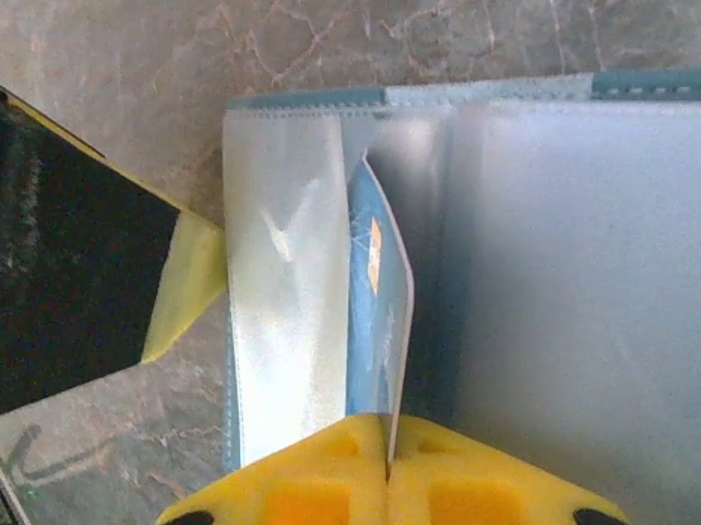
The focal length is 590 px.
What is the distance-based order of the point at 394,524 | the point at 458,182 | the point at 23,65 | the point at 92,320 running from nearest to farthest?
1. the point at 394,524
2. the point at 458,182
3. the point at 92,320
4. the point at 23,65

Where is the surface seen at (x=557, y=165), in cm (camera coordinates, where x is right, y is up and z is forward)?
(3.3, 1.5, 8.9)

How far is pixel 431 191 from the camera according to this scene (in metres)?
0.11

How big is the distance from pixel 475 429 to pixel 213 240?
0.255 feet

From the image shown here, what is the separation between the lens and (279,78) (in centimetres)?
14.4

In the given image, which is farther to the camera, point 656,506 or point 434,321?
point 434,321

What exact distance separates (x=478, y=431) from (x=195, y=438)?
0.371 feet

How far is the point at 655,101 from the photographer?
7.9 centimetres

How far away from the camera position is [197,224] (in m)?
0.14

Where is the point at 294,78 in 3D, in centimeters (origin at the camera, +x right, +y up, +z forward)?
(-1.3, 4.4, 13.9)

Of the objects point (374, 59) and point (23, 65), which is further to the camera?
point (23, 65)

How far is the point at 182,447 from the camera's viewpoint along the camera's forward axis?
0.650ft

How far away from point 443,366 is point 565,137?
0.05 m

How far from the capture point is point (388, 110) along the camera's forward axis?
0.380 feet

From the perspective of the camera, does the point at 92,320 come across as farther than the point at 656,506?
Yes

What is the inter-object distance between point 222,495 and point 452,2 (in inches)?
3.47

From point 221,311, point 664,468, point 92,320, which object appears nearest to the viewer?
point 664,468

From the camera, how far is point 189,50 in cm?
17.5

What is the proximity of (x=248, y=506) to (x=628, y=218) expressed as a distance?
64 mm

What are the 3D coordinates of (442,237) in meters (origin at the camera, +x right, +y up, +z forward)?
(0.017, 0.005, 0.108)

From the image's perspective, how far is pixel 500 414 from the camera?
10.2 centimetres

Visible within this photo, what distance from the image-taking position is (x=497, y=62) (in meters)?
0.10
